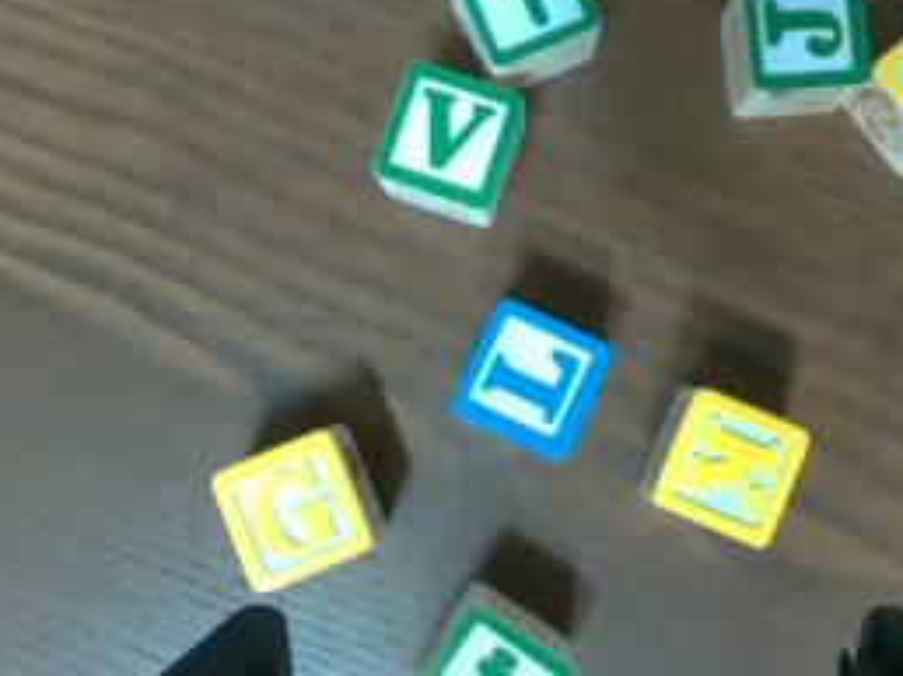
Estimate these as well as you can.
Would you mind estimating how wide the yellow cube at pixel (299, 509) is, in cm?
Around 3.3 cm across.
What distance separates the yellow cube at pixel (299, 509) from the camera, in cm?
Close to 26.6 cm.
